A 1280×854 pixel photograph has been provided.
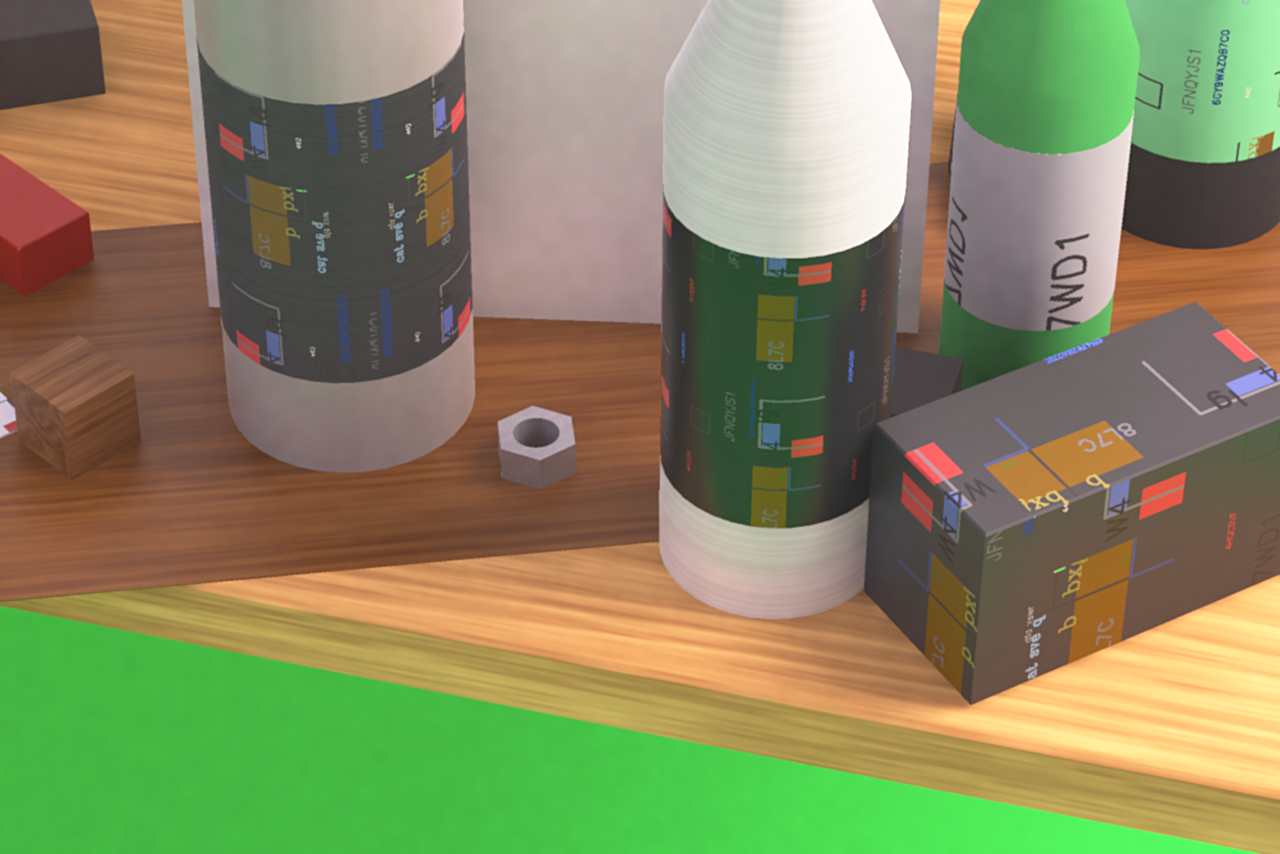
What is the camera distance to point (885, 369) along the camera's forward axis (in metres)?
1.172

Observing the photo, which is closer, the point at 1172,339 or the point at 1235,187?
the point at 1172,339

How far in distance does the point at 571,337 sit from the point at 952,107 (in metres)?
0.210

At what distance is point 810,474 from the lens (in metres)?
1.174

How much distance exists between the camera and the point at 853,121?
1096 mm

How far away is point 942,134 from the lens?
56.26 inches

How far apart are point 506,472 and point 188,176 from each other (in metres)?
0.220

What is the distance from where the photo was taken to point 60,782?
201.6cm

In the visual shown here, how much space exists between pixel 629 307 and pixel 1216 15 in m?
0.235

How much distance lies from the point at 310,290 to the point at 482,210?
10.7cm

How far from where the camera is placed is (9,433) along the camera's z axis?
1284 mm

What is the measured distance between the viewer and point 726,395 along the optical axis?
115.7 centimetres

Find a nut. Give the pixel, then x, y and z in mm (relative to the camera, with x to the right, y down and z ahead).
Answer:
(536,447), at (-36, 7, 1280)

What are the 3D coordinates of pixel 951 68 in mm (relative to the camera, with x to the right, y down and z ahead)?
(125, -144, 1464)

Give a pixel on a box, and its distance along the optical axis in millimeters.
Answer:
[1076, 501], 1148 millimeters

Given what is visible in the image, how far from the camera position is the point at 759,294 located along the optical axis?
3.698 feet

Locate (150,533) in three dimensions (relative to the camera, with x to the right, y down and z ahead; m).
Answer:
(-0.167, 0.036, 1.245)

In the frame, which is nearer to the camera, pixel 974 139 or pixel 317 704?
pixel 974 139
